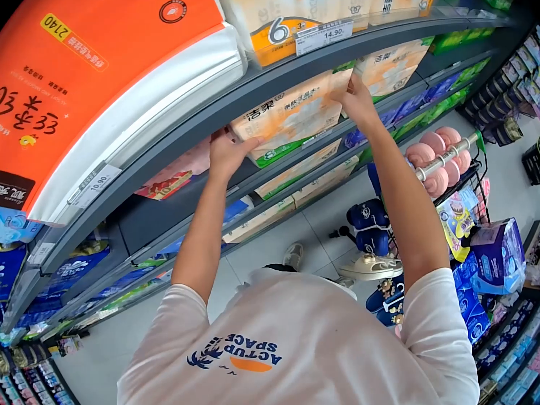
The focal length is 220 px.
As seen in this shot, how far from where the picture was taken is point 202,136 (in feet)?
0.90

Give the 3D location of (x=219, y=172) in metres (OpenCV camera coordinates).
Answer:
(-0.087, -0.053, 0.378)

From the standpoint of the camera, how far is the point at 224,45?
0.19 meters

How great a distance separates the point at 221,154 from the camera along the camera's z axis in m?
0.38

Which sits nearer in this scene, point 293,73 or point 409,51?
point 293,73

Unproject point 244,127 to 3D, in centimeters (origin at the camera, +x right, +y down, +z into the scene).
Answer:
(-4.3, -13.0, 36.9)

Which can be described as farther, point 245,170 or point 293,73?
point 245,170

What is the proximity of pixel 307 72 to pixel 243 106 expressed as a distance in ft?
0.33

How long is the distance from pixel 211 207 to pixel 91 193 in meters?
0.20

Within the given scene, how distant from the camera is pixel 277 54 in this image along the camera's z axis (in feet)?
0.77

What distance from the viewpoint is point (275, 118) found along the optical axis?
1.301 ft

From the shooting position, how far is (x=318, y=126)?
0.53 m

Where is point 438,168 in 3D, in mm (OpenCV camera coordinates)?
(514, -109, 523)

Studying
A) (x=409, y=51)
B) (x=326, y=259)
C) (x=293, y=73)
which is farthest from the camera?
(x=326, y=259)

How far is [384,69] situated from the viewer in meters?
0.40

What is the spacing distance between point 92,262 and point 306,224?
1.23 metres

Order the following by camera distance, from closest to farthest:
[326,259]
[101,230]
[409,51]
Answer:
[409,51] < [101,230] < [326,259]

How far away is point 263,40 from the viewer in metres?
0.21

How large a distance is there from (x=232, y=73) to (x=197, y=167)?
0.37 meters

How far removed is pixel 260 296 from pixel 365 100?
1.318ft

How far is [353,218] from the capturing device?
0.72m

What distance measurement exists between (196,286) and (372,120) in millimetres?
416

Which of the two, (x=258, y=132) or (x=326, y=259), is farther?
(x=326, y=259)
